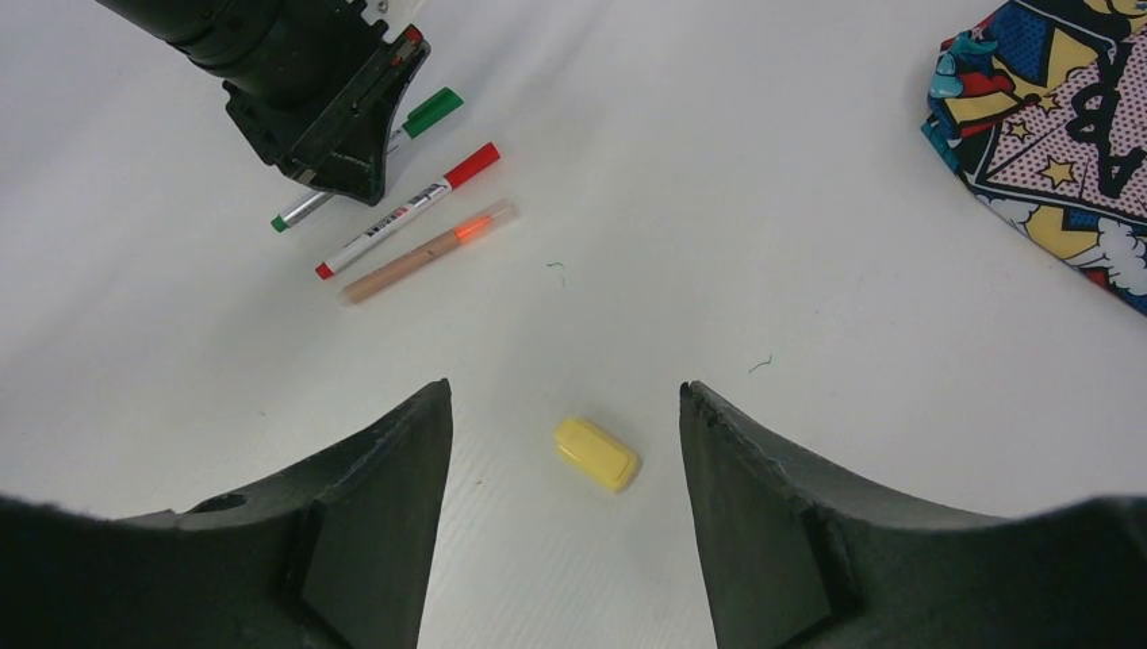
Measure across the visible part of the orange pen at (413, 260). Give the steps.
Real size: about 11.8 cm
Edges: (345, 298), (514, 204)
Size in pixels = sqrt((514 - 345)^2 + (298 - 204)^2) = 193 px
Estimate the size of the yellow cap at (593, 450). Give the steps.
Real size: about 4.7 cm
Edges: (558, 427), (632, 477)
Size in pixels = sqrt((632 - 558)^2 + (477 - 427)^2) = 89 px
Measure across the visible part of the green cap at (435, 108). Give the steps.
Real size: about 4.2 cm
Edges: (406, 130), (456, 93)
Size in pixels = sqrt((456 - 406)^2 + (130 - 93)^2) = 62 px
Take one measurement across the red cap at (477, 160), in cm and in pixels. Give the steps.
Real size: about 3.9 cm
Edges: (449, 181), (496, 148)
Size in pixels = sqrt((496 - 449)^2 + (181 - 148)^2) = 57 px
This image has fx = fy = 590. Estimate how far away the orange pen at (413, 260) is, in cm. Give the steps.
Distance = focal length * real size / size in pixels = 590 * 11.8 / 193 = 36.1 cm
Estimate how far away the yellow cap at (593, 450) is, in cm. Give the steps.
Distance = focal length * real size / size in pixels = 590 * 4.7 / 89 = 31.2 cm
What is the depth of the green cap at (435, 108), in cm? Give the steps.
Distance = focal length * real size / size in pixels = 590 * 4.2 / 62 = 40.0 cm
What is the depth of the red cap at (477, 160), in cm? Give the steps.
Distance = focal length * real size / size in pixels = 590 * 3.9 / 57 = 40.4 cm
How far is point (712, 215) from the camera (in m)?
0.370
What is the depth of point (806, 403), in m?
0.326
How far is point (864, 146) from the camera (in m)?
0.386
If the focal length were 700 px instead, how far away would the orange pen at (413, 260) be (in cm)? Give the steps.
Distance = focal length * real size / size in pixels = 700 * 11.8 / 193 = 42.8 cm
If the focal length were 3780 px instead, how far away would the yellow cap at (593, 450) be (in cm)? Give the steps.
Distance = focal length * real size / size in pixels = 3780 * 4.7 / 89 = 199.6 cm
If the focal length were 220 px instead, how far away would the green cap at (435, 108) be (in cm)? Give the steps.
Distance = focal length * real size / size in pixels = 220 * 4.2 / 62 = 14.9 cm
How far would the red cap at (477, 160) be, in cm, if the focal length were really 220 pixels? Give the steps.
Distance = focal length * real size / size in pixels = 220 * 3.9 / 57 = 15.1 cm
